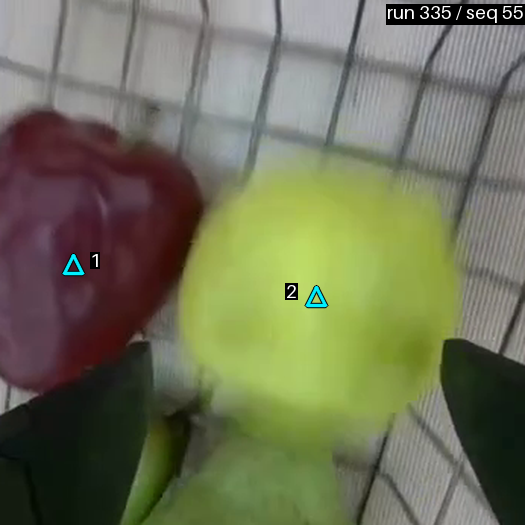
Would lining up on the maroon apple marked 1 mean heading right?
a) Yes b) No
b
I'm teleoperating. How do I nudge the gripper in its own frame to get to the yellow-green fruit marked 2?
right: 4 mm, up: 14 mm, forward: 4 mm
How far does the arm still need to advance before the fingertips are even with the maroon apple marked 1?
27 mm
